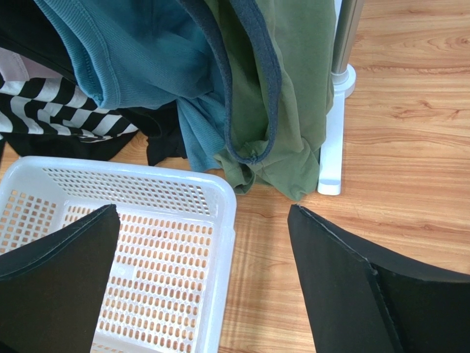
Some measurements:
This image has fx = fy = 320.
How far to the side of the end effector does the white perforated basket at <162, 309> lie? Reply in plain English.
The arm's lateral step to align the jaws with the white perforated basket at <162, 309> is 56 millimetres left.

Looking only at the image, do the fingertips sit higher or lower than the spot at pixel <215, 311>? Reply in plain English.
In the image, the fingertips appear higher than the spot at pixel <215, 311>.

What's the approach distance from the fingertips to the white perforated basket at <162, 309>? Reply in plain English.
The axial distance from the jaws to the white perforated basket at <162, 309> is 53 millimetres.

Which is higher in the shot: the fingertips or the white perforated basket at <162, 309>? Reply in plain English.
The fingertips are higher in the shot.

